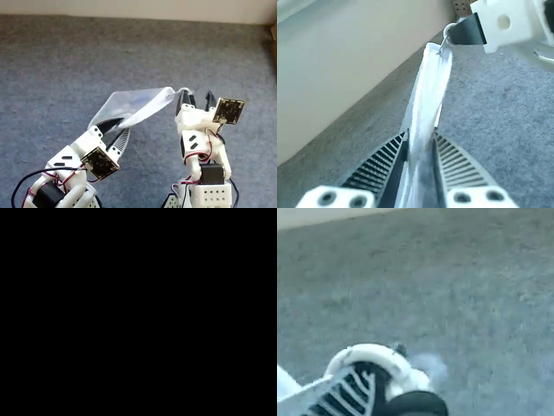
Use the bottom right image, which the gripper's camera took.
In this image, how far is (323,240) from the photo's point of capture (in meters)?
0.46

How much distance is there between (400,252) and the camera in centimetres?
42.3

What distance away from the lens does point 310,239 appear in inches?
18.49

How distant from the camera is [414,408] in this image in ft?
0.35

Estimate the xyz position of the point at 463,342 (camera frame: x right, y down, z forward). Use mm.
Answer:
(33, 21, 336)

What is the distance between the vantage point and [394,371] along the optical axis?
11.5cm

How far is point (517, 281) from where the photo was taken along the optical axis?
14.36 inches

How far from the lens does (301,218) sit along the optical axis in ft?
1.65

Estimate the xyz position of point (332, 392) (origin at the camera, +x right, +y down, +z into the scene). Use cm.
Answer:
(-1.7, 1.7, 10.4)

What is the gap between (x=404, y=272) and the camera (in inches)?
15.85

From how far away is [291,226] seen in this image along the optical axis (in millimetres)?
505
